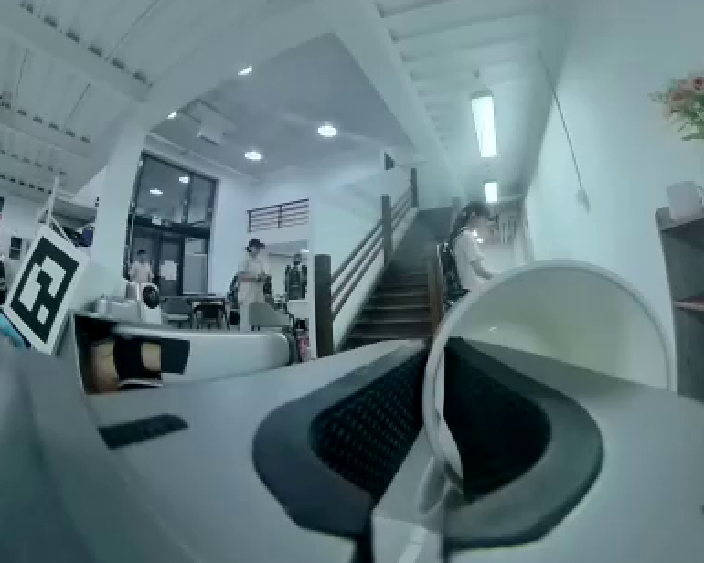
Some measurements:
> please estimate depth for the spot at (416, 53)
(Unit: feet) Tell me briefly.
Maybe 5.3 feet.
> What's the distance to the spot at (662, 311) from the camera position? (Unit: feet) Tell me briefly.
2.1 feet from the camera.
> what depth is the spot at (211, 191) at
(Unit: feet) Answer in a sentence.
The spot at (211, 191) sits about 15.0 feet away.
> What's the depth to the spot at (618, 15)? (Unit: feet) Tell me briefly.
About 1.2 feet.
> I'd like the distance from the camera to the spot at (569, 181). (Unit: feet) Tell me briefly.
5.0 feet, roughly.
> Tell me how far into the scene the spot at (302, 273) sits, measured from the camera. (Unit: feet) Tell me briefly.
13.2 feet, roughly.
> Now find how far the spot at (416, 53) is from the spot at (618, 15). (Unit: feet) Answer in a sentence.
I get 5.2 feet.
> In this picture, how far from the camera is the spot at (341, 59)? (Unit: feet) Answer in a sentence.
The depth is 6.0 feet.
